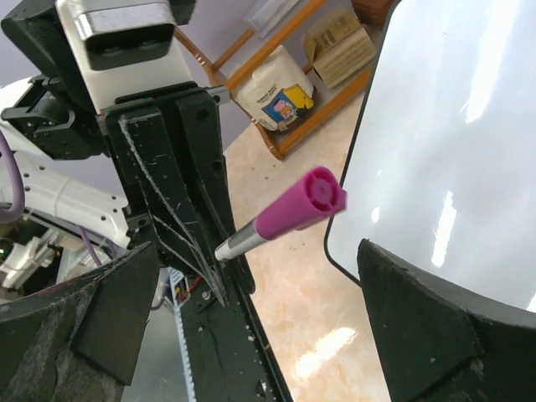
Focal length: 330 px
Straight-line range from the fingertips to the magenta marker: 76 mm.
